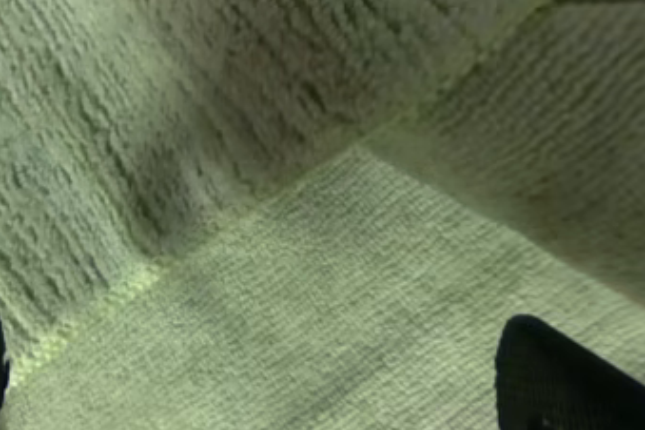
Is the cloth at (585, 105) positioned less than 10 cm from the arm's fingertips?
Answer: Yes
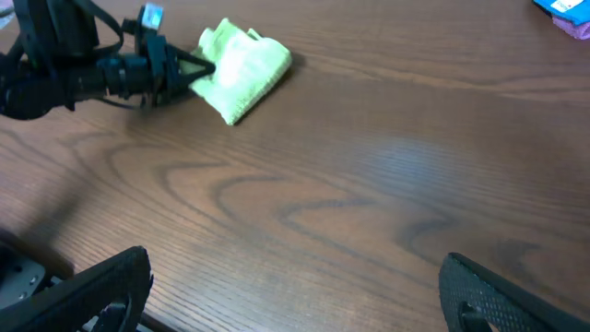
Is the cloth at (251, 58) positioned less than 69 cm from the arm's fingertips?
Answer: Yes
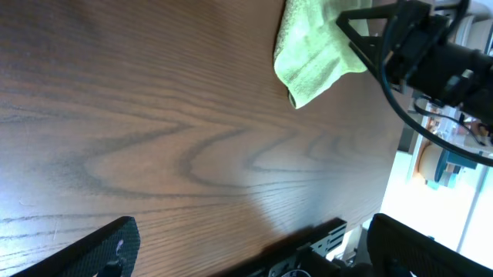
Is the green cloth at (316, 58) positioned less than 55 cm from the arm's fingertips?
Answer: Yes
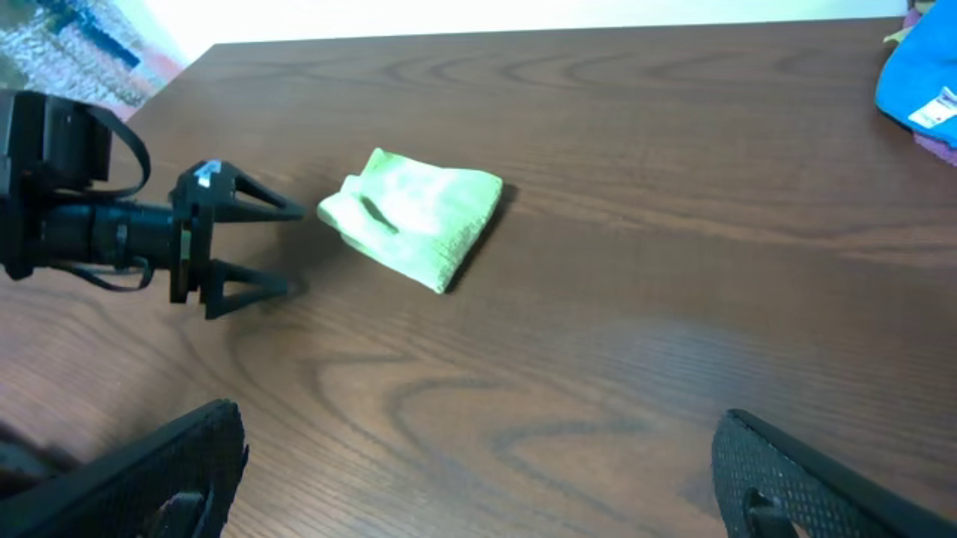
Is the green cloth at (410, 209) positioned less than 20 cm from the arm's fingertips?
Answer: No
